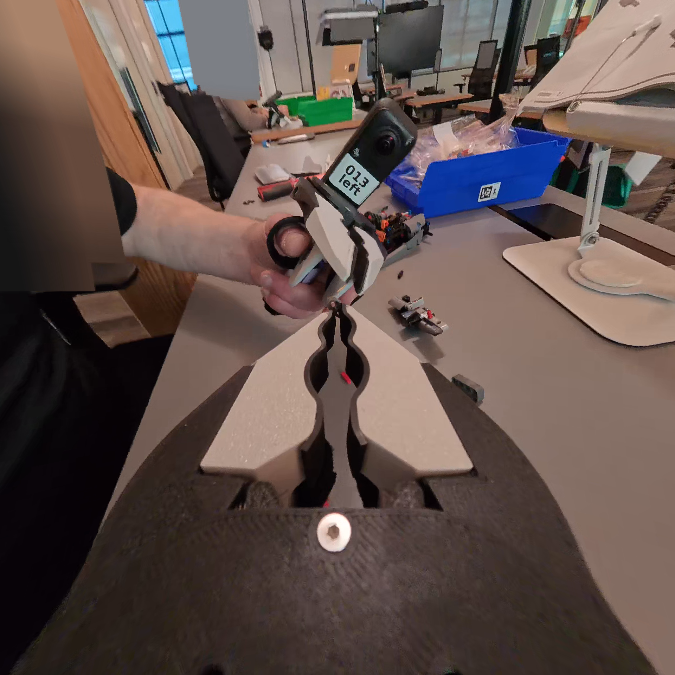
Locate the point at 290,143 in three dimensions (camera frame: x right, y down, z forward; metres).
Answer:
(-0.246, -1.025, 1.497)

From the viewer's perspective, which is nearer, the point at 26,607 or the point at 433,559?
the point at 433,559

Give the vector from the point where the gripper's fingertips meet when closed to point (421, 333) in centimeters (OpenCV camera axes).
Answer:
(9.9, 1.0, 18.2)

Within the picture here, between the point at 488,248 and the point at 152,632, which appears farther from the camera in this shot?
the point at 488,248

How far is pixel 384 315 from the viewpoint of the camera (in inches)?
14.41

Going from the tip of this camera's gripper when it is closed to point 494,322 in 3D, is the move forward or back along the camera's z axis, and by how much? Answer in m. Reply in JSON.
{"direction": "forward", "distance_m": 0.182}

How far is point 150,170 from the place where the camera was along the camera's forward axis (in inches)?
25.87

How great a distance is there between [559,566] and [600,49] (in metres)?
0.531

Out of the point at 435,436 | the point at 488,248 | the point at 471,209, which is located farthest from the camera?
the point at 471,209

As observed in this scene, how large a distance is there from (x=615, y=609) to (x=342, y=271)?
24.1cm

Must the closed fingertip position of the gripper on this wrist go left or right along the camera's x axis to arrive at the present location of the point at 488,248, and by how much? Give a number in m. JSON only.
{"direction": "right", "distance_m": 0.245}

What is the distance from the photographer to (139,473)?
0.062m

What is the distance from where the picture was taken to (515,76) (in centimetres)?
469.5

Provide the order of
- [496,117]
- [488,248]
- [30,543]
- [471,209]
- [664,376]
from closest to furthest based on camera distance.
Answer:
[30,543]
[664,376]
[488,248]
[471,209]
[496,117]

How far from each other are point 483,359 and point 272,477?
28.5cm

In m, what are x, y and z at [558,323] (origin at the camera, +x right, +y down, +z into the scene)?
(0.251, -0.016, 0.322)

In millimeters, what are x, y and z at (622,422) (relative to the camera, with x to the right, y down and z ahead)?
(234, 70, 232)

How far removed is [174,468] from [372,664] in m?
0.051

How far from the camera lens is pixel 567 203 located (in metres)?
0.552

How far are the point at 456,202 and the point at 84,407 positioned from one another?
647 millimetres

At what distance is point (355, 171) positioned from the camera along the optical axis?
0.258 metres

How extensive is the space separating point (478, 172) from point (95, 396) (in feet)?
2.187

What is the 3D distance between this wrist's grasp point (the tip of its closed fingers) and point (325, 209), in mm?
90

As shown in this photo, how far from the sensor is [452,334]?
1.074ft

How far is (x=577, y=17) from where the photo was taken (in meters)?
1.493

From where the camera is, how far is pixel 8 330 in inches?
8.36

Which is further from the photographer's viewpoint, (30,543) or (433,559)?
(30,543)
